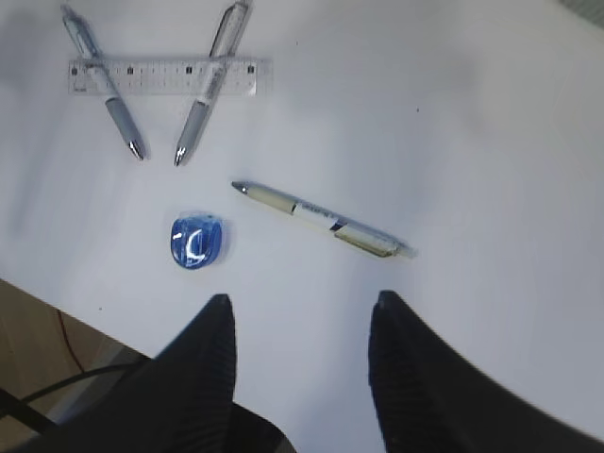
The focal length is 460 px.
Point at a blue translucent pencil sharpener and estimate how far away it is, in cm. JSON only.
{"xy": [195, 243], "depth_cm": 35.9}
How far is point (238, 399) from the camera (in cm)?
37.4
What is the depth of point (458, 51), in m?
0.34
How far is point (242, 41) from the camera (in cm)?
36.9
